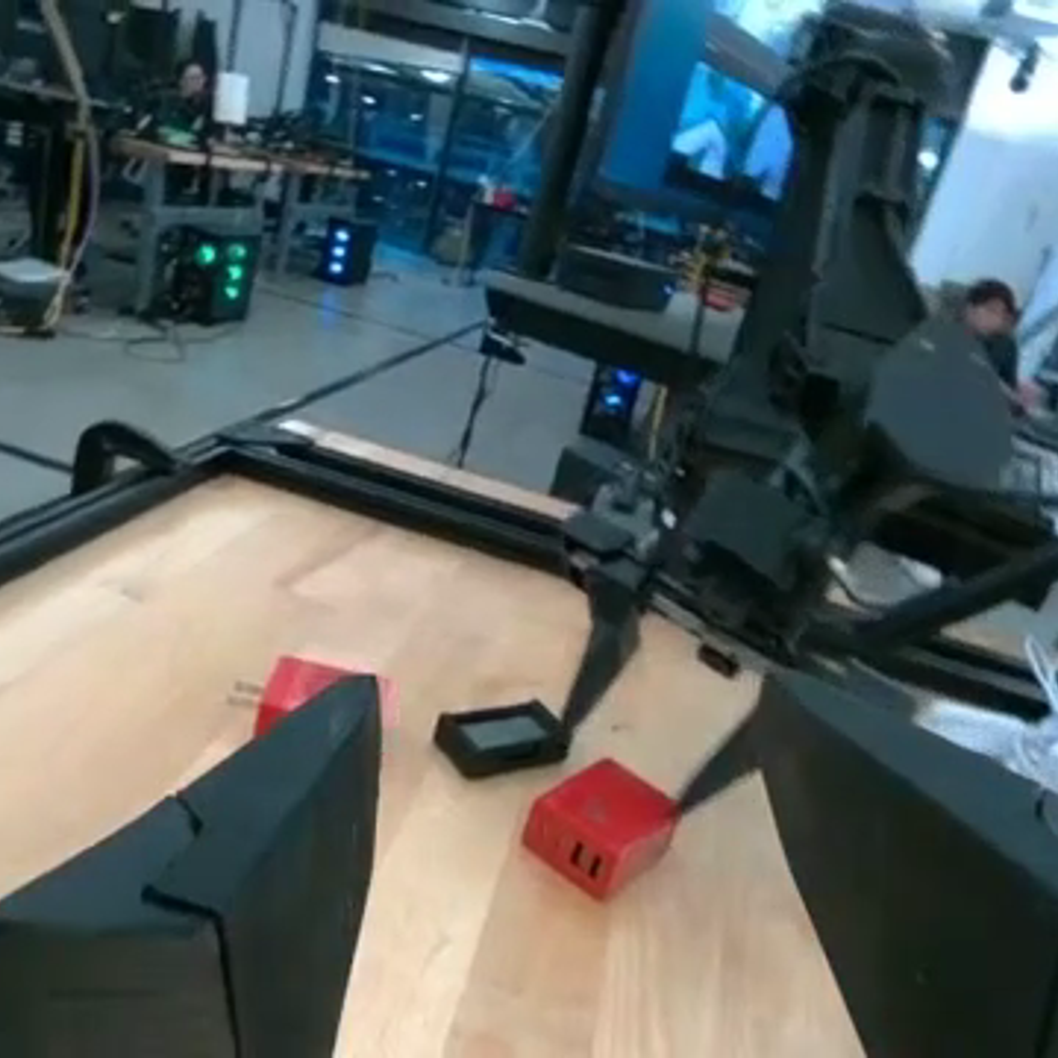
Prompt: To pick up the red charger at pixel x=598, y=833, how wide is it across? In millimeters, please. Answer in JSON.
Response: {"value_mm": 50}

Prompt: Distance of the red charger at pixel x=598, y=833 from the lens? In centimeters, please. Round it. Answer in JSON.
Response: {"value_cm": 39}

